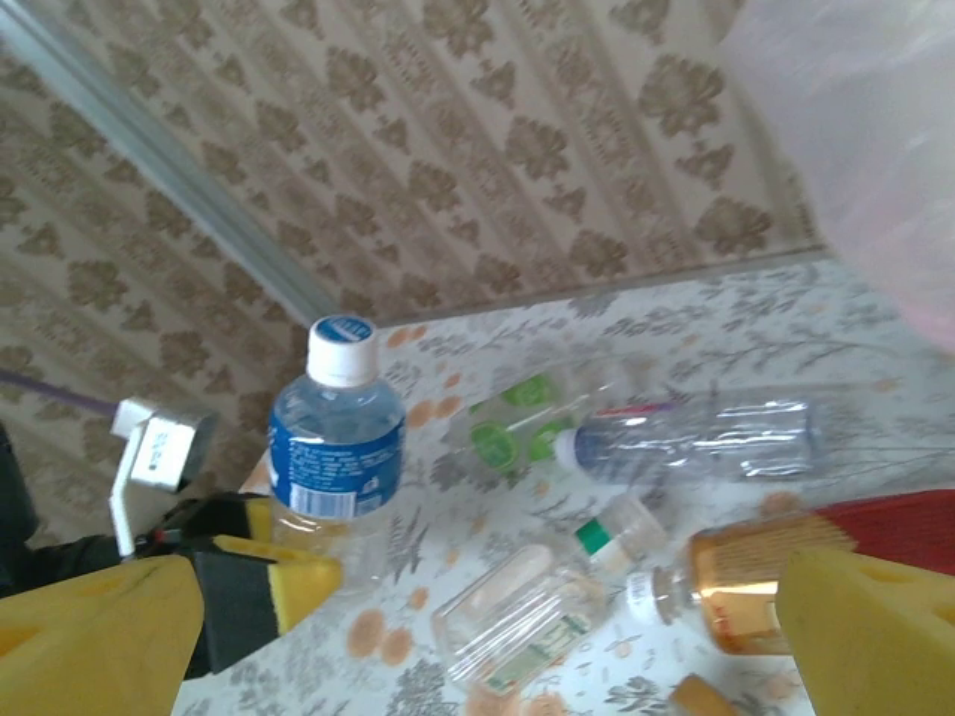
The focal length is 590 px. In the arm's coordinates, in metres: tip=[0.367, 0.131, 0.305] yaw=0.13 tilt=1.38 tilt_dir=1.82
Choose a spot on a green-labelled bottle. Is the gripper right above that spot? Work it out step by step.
Green-labelled bottle: at (515, 425)
Going straight down, the gripper lands: below the picture
Gap right in the picture ≈ -0.111 m
Gap up in the picture ≈ 0.289 m
Picture right, in the arm's axes = (cos(yaw), sin(yaw)) = (cos(0.13), sin(0.13)) = (0.992, 0.130)
Picture up, in the arm's axes = (-sin(yaw), cos(yaw)) = (-0.130, 0.992)
Move = gap right · picture right + gap up · picture up = -0.111 · (0.992, 0.130) + 0.289 · (-0.130, 0.992) = (-0.148, 0.272) m
Goal = tip + move = (0.367, 0.131) + (-0.148, 0.272) = (0.219, 0.403) m
Distance to move = √((-0.148)² + 0.272²) = 0.310 m
Lined up (within 0.02 m)? 0.310 ≥ 0.02, so no
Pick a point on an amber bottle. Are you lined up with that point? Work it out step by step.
Amber bottle: at (748, 585)
Going straight down, the gripper lands: below the picture
Gap right in the picture ≈ 0.013 m
Gap up in the picture ≈ 0.104 m
Picture right, in the arm's axes = (cos(yaw), sin(yaw)) = (cos(0.13), sin(0.13)) = (0.992, 0.130)
Picture up, in the arm's axes = (-sin(yaw), cos(yaw)) = (-0.130, 0.992)
Move = gap right · picture right + gap up · picture up = 0.013 · (0.992, 0.130) + 0.104 · (-0.130, 0.992) = (-0.001, 0.105) m
Goal = tip + move = (0.367, 0.131) + (-0.001, 0.105) = (0.366, 0.236) m
Distance to move = √((-0.001)² + 0.105²) = 0.105 m
Lined up (within 0.02 m)? 0.105 ≥ 0.02, so no
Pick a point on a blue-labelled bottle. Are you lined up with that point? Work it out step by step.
Blue-labelled bottle: at (336, 454)
Going straight down, the gripper lands: below the picture
Gap right in the picture ≈ -0.113 m
Gap up in the picture ≈ 0.128 m
Picture right, in the arm's axes = (cos(yaw), sin(yaw)) = (cos(0.13), sin(0.13)) = (0.992, 0.130)
Picture up, in the arm's axes = (-sin(yaw), cos(yaw)) = (-0.130, 0.992)
Move = gap right · picture right + gap up · picture up = -0.113 · (0.992, 0.130) + 0.128 · (-0.130, 0.992) = (-0.129, 0.112) m
Goal = tip + move = (0.367, 0.131) + (-0.129, 0.112) = (0.238, 0.243) m
Distance to move = √((-0.129)² + 0.112²) = 0.171 m
Lined up (within 0.02 m)? 0.171 ≥ 0.02, so no
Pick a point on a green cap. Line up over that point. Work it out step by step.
Green cap: at (594, 537)
Going straight down, the gripper lands: below the picture
Gap right in the picture ≈ -0.066 m
Gap up in the picture ≈ 0.171 m
Picture right, in the arm's axes = (cos(yaw), sin(yaw)) = (cos(0.13), sin(0.13)) = (0.992, 0.130)
Picture up, in the arm's axes = (-sin(yaw), cos(yaw)) = (-0.130, 0.992)
Move = gap right · picture right + gap up · picture up = -0.066 · (0.992, 0.130) + 0.171 · (-0.130, 0.992) = (-0.088, 0.161) m
Goal = tip + move = (0.367, 0.131) + (-0.088, 0.161) = (0.279, 0.292) m
Distance to move = √((-0.088)² + 0.161²) = 0.183 m
Lined up before the move (within 0.02 m)? 0.183 ≥ 0.02, so no
